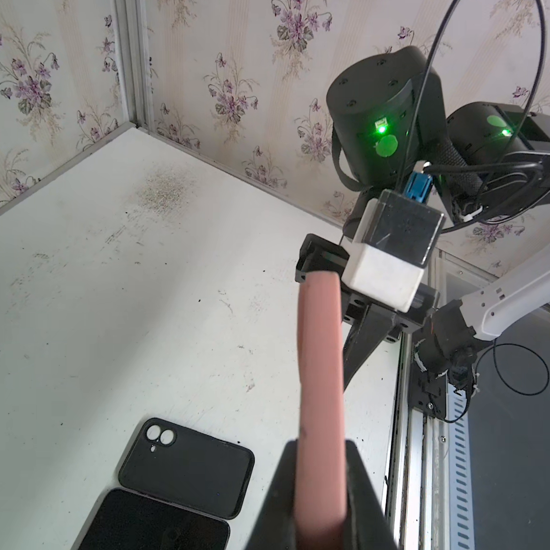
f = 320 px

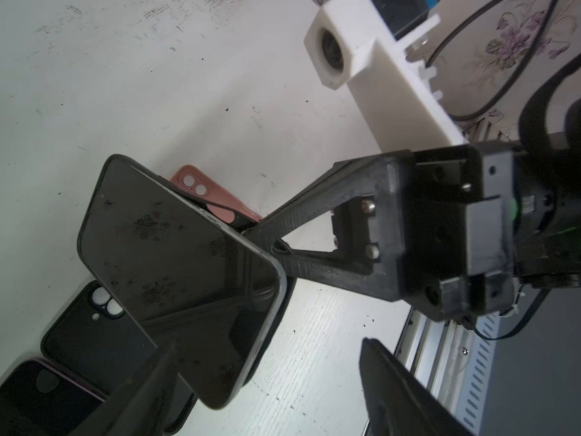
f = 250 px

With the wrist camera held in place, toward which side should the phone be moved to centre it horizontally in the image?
Right.
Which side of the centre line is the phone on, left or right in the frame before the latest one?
Left.
